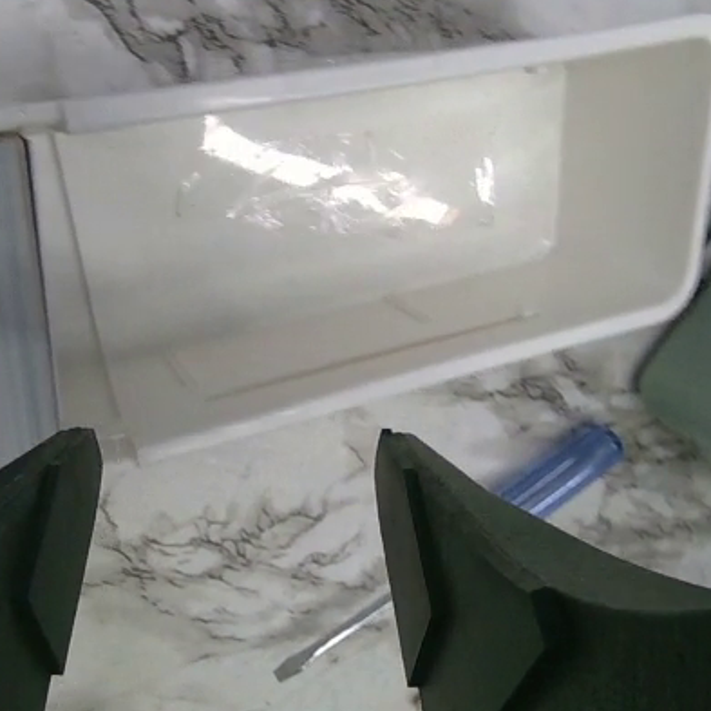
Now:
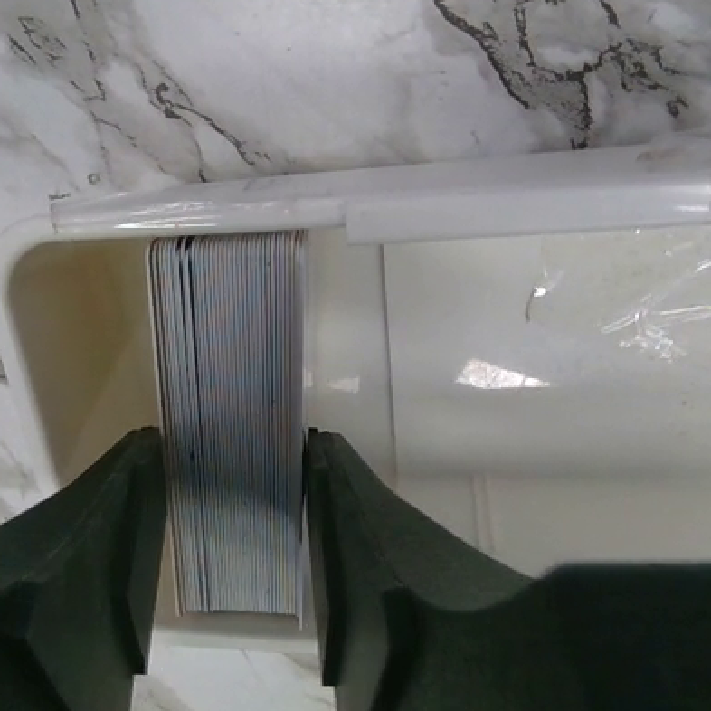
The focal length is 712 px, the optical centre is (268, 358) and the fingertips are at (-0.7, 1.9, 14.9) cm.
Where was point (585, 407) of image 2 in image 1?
[230, 274]
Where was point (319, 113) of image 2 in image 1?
out of view
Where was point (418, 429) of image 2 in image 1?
[115, 316]
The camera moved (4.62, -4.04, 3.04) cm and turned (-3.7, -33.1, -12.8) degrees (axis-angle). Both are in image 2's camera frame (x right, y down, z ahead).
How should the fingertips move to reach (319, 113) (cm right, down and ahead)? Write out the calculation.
Match in image 1: out of view, so can't triangulate
Depth by eye ≈ 17.1 cm
Right of the camera = (x − centre x) × depth ÷ focal length = (319 − 268) × 17.1 ÷ 712 = 1.2 cm
Down from the camera = (y − centre y) × depth ÷ focal length = (113 − 358) × 17.1 ÷ 712 = -5.9 cm
From the fingertips = (right, down, depth) − fingertips = (1.2, -5.9, 17.1) − (-0.7, 1.9, 14.9) = (1.9, -7.8, 2.2) cm
Would the fingertips close on that exact spot? no
